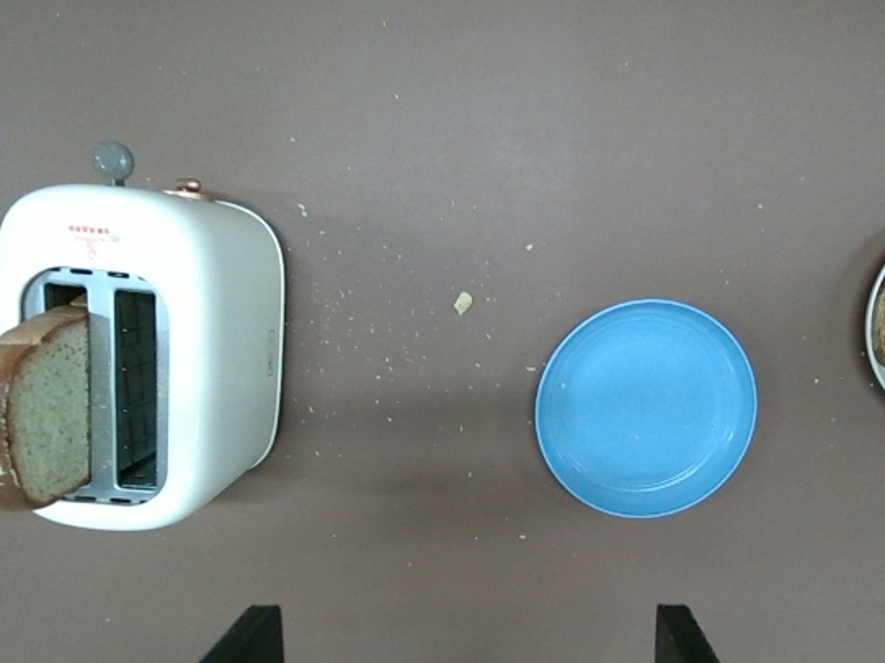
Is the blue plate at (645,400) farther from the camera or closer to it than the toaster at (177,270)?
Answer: Farther
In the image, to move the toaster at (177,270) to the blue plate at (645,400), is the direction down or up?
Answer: Down
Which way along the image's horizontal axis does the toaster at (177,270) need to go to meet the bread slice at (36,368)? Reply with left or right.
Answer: Left
